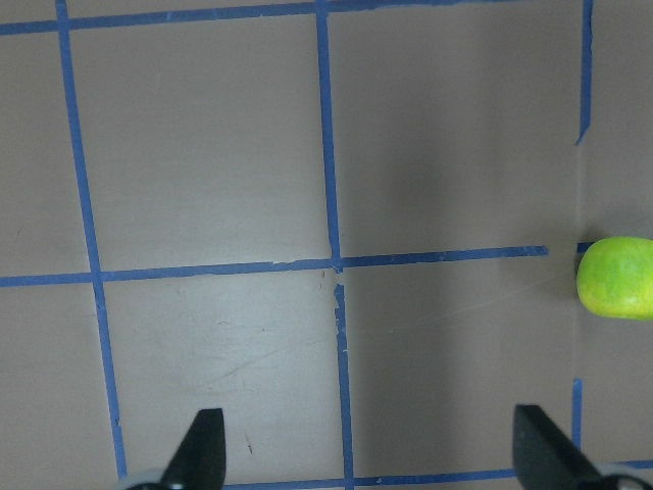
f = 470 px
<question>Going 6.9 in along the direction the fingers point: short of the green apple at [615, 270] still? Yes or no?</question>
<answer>Yes</answer>
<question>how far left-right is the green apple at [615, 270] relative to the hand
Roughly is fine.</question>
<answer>Right by 23 cm</answer>
